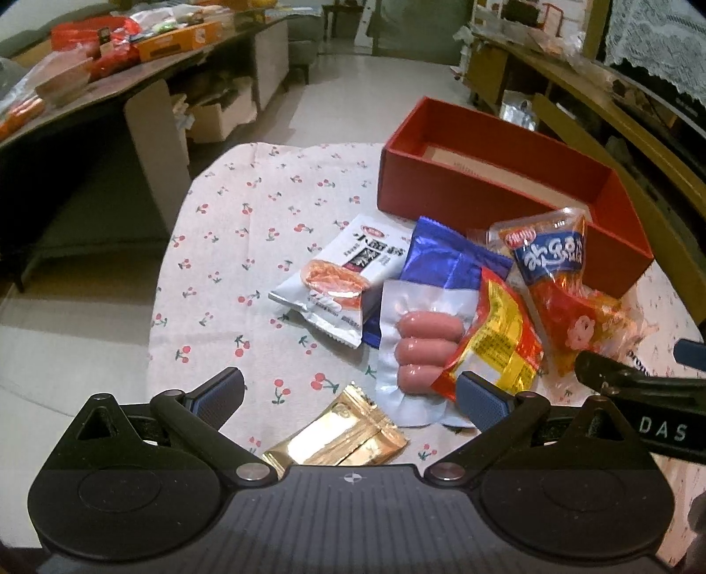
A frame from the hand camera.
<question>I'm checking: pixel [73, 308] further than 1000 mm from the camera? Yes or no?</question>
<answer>no</answer>
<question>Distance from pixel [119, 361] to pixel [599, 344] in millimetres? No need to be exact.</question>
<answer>roughly 693 mm</answer>
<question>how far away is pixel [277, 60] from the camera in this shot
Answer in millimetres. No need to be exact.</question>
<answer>roughly 1011 mm</answer>
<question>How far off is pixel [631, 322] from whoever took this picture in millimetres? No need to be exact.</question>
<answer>roughly 188 mm</answer>
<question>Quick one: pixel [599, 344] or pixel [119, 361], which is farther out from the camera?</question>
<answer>pixel [119, 361]</answer>
